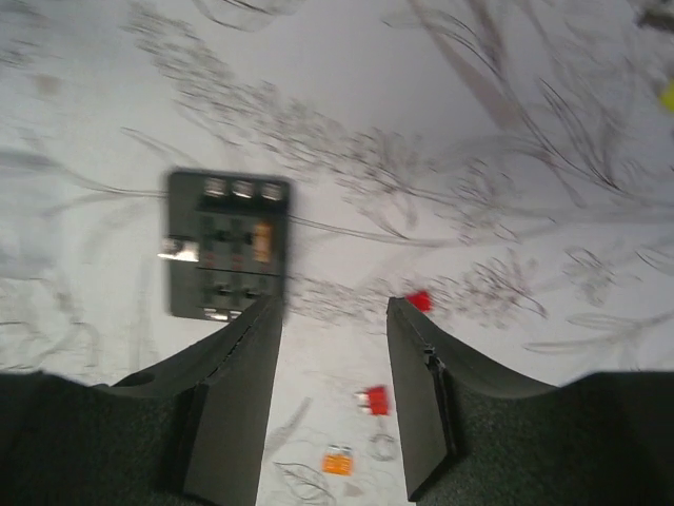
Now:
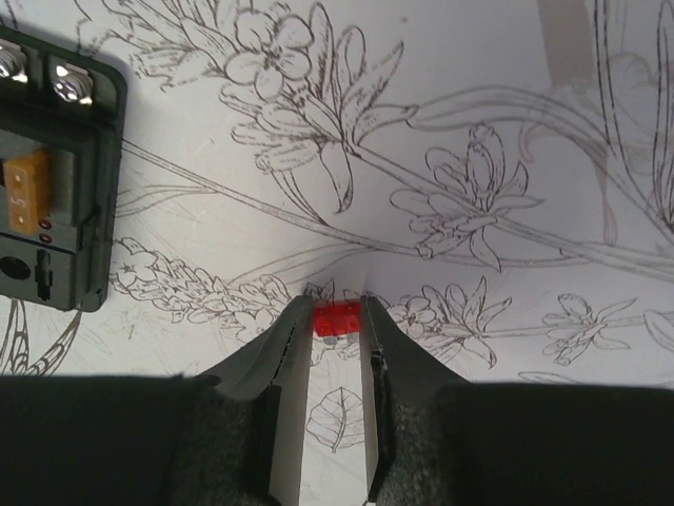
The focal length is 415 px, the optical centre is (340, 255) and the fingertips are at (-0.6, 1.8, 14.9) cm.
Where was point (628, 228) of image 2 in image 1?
[586, 194]
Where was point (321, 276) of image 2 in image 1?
[408, 272]
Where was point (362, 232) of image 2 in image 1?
[426, 237]
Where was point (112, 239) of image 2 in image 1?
[288, 276]
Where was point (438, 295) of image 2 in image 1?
[485, 269]
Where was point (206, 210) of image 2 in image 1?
[338, 246]
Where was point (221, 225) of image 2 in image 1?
[346, 253]
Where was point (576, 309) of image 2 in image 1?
[583, 257]
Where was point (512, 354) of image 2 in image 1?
[553, 303]
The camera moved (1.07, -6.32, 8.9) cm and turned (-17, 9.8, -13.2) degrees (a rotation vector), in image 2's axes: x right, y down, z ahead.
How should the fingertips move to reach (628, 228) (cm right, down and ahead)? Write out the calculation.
In image 1: (586, 194)
Lens distortion: small
With the camera's turn undone = (586, 194) rotated by (17, -9.8, 13.2) degrees = (532, 122)
Disparity in y = 122 − 228 = -106 px
Pixels from centre = 122 − 255 = -133 px
Depth = (focal length × move down − pixels from centre × move ahead) / disparity = (415 × (-6.32) − (-133) × 8.9) / (-106) = (-2622.8 − (-1183.7)) / (-106) = -1439.1 / (-106) = 13.6 cm
Right of the camera ≈ 9.6 cm
Down from the camera ≈ -0.9 cm
Offset = (right, down, depth) − fingertips = (9.6, -0.9, 13.6) − (-0.6, 1.8, 14.9) = (10.2, -2.7, -1.3) cm
Between the fingers? no
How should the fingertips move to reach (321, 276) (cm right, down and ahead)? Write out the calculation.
In image 1: (408, 272)
Lens distortion: small
With the camera's turn undone = (408, 272) rotated by (17, -9.8, 13.2) degrees = (346, 155)
Disparity in y = 155 − 276 = -121 px
Pixels from centre = 155 − 255 = -100 px
Depth = (focal length × move down − pixels from centre × move ahead) / disparity = (415 × (-6.32) − (-100) × 8.9) / (-121) = (-2622.8 − (-890)) / (-121) = -1732.8 / (-121) = 14.3 cm
Right of the camera = (x − centre x) × depth / focal length = (321 − 340) × 14.3 / 415 = -0.7 cm
Down from the camera = (y − centre y) × depth / focal length = (276 − 255) × 14.3 / 415 = 0.7 cm
Offset = (right, down, depth) − fingertips = (-0.7, 0.7, 14.3) − (-0.6, 1.8, 14.9) = (-0.1, -1.1, -0.6) cm
Between the fingers? maybe
